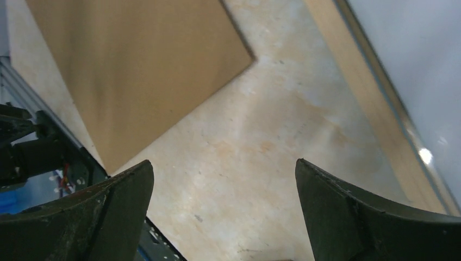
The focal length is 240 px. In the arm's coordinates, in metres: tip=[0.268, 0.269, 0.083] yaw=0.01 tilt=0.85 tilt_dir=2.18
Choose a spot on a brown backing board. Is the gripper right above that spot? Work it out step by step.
Brown backing board: at (148, 54)
Where the gripper would land: (266, 142)
Error right in the picture ≈ -0.144 m
Error up in the picture ≈ 0.081 m
Picture right, in the arm's axes = (cos(yaw), sin(yaw)) = (cos(0.01), sin(0.01)) = (1.000, 0.010)
Picture up, in the arm's axes = (-sin(yaw), cos(yaw)) = (-0.010, 1.000)
Move = error right * picture right + error up * picture up = -0.144 * (1.000, 0.010) + 0.081 * (-0.010, 1.000) = (-0.145, 0.080) m
New position = tip + move = (0.268, 0.269) + (-0.145, 0.080) = (0.123, 0.349) m
Distance to move = sqrt((-0.145)^2 + 0.080^2) = 0.166 m
Lined up (within 0.02 m)? 0.166 >= 0.02, so no
